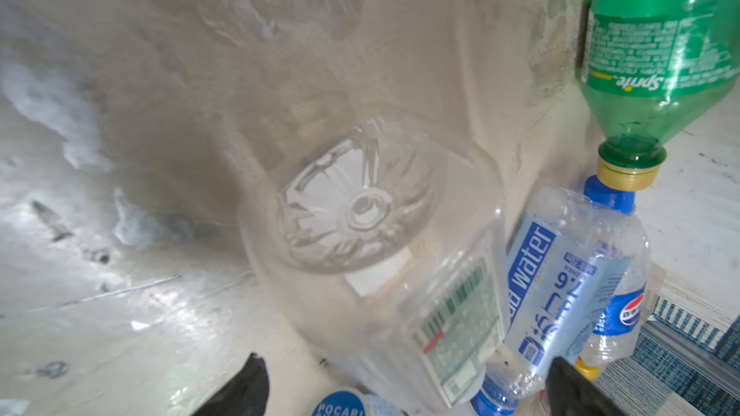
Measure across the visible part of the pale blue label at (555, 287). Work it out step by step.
Physical size ≈ 7.5 cm
Edge pixels: (523, 361), (575, 244)
Size in pixels = √((575 − 523)² + (361 − 244)²) = 128 px
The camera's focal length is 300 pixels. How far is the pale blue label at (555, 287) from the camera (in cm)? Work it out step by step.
Distance = focal length × physical size ÷ size in pixels = 300 × 7.5 ÷ 128 = 17.6 cm
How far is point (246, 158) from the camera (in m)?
0.095
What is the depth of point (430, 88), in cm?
12.1
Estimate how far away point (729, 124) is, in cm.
20.9
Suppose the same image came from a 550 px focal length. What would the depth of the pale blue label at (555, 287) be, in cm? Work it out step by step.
Distance = focal length × physical size ÷ size in pixels = 550 × 7.5 ÷ 128 = 32.2 cm
